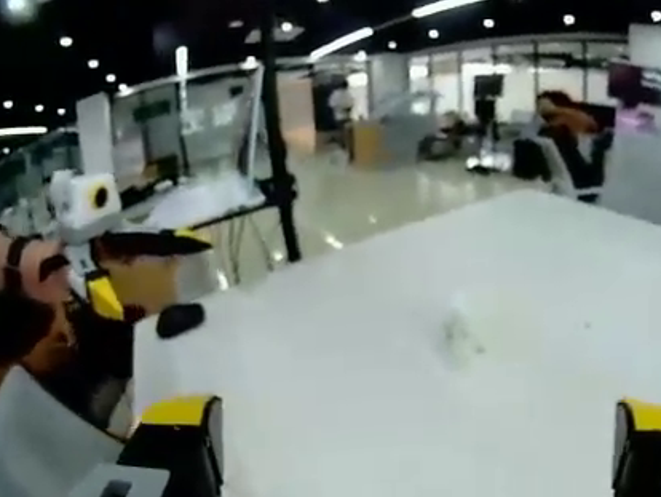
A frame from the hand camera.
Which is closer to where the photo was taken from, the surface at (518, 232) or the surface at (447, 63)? the surface at (518, 232)
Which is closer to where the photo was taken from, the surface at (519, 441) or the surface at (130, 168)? the surface at (519, 441)
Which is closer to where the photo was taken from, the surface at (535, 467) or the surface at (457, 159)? the surface at (535, 467)
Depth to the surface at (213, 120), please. around 5.53 metres
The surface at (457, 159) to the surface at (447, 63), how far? around 1.95 metres
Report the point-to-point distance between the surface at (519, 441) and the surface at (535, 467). around 0.03 metres
